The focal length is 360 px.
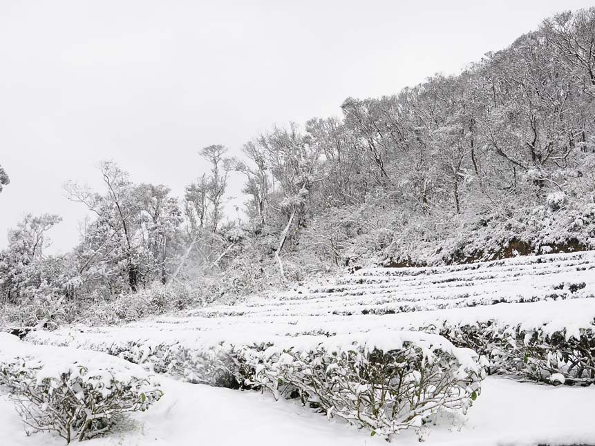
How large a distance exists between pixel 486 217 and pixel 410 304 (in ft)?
30.5

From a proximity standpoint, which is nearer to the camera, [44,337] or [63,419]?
[63,419]

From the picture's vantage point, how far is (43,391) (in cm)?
335

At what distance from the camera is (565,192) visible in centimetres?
1372

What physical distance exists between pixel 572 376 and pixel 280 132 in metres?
26.4

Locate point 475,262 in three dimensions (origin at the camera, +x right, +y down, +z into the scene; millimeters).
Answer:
(6959, 1551, 14328)

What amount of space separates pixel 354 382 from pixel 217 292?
602 inches

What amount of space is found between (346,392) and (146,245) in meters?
23.2

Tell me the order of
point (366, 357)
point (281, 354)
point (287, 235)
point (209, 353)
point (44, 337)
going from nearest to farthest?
1. point (366, 357)
2. point (281, 354)
3. point (209, 353)
4. point (44, 337)
5. point (287, 235)

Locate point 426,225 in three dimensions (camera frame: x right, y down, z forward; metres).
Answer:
(6.52, 0.12, 18.57)

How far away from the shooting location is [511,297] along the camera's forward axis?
740cm

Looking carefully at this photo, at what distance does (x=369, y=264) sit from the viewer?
19697 mm

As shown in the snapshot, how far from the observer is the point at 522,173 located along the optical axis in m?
15.2

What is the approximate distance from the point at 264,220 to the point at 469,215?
1528 centimetres

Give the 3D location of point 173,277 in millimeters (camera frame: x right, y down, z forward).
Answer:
(-7892, 3433, 22677)

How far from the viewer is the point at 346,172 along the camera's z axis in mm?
26925

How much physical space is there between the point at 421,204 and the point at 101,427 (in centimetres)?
1889

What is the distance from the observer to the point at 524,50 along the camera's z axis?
728 inches

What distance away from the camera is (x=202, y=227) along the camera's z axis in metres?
27.3

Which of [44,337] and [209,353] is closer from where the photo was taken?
[209,353]

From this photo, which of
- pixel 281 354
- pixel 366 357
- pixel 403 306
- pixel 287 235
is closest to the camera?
pixel 366 357

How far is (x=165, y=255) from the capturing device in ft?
82.1

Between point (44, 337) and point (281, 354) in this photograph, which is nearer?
point (281, 354)
